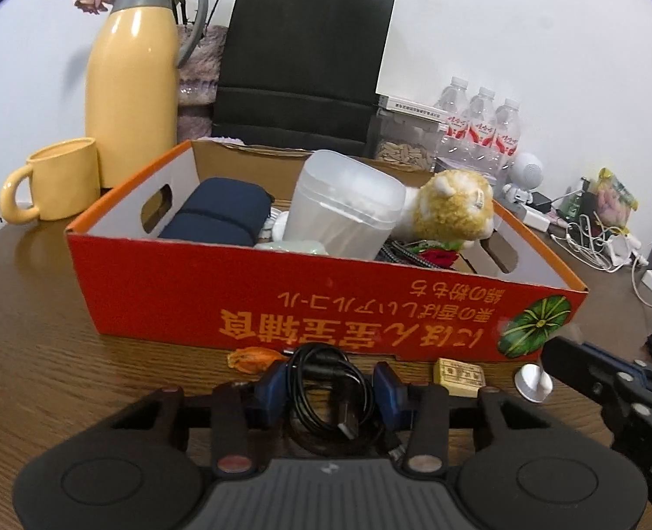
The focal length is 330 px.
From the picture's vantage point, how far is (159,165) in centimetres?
23.6

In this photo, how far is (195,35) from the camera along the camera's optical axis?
30.4 centimetres

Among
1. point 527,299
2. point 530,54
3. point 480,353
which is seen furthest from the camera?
point 530,54

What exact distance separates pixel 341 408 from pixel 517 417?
0.078 meters

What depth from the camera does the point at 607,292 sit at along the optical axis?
363mm

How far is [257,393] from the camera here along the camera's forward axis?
0.336 ft

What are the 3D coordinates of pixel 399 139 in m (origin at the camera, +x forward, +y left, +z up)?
(0.487, -0.118, 0.204)

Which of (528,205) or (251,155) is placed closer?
(251,155)

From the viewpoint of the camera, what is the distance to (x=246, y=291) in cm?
14.9

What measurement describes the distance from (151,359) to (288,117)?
428 millimetres

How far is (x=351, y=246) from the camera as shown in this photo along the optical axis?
0.633ft

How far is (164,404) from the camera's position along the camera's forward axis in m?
0.080

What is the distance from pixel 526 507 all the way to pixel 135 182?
25.6 cm

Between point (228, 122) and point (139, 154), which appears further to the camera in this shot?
point (228, 122)

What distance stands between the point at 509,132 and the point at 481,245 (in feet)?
1.277

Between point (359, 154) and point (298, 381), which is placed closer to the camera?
point (298, 381)

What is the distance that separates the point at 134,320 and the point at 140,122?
30.0cm

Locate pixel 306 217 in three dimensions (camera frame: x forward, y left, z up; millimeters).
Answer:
(192, 12, 29)

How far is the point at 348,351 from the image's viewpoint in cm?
17.8

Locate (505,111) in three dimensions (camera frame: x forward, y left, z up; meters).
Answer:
(0.527, -0.356, 0.316)

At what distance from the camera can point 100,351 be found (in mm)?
153

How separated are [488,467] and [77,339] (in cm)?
21.8

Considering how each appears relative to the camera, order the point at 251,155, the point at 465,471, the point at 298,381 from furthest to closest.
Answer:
the point at 251,155 > the point at 298,381 > the point at 465,471
